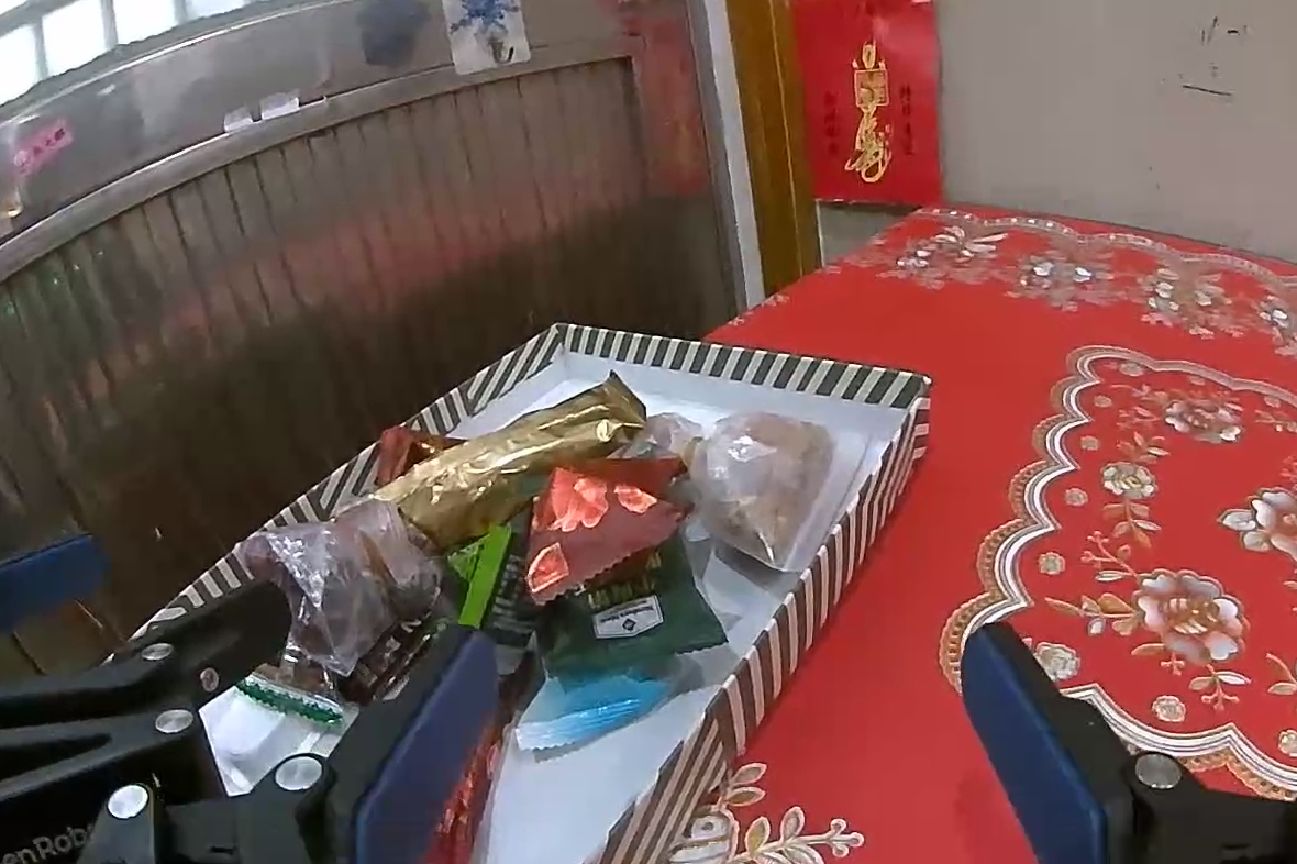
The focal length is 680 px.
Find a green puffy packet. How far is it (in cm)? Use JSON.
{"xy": [647, 612], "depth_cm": 19.6}
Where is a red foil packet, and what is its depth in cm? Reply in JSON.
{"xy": [592, 523], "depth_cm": 18.6}
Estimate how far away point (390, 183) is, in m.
0.439
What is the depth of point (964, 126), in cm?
63.4
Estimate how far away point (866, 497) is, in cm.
22.8
